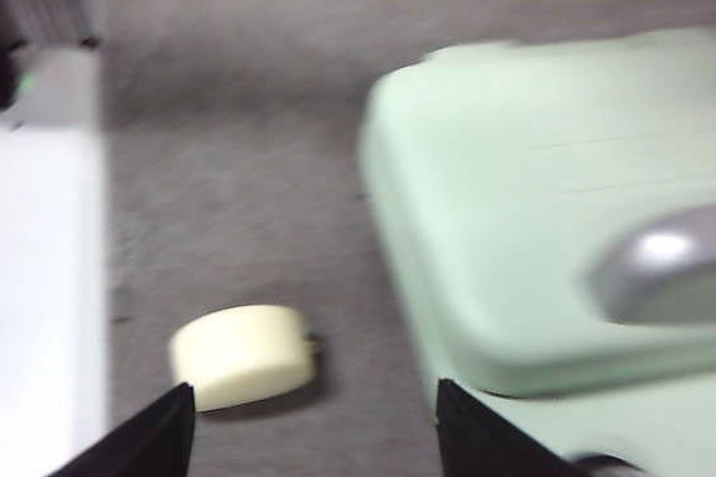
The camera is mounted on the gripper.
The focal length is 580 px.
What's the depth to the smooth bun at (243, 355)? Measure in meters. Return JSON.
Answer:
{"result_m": 0.251}
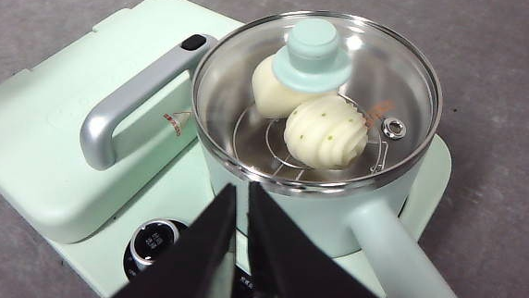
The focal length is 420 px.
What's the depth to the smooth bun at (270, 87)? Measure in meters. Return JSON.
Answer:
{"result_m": 0.307}
